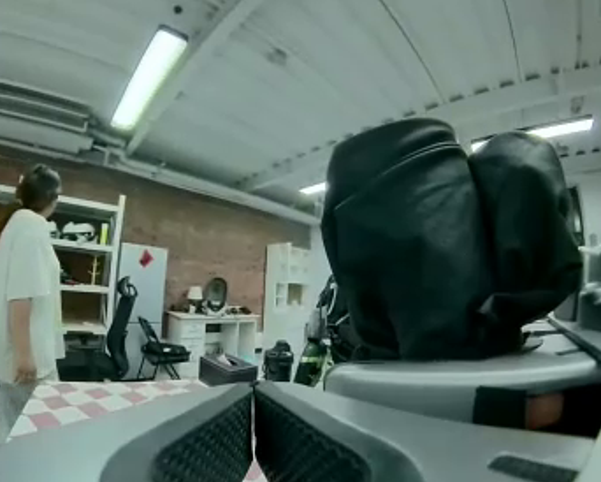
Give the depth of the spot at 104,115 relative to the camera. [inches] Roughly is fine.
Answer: Roughly 92in from the viewpoint.
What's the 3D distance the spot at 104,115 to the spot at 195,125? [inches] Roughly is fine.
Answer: roughly 42in
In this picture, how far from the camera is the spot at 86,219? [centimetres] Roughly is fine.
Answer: It's about 265cm away.
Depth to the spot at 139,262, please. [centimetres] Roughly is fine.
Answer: The spot at 139,262 sits about 256cm away.
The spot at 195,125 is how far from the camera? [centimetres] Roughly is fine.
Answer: Somewhere near 282cm.
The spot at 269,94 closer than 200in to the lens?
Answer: Yes.
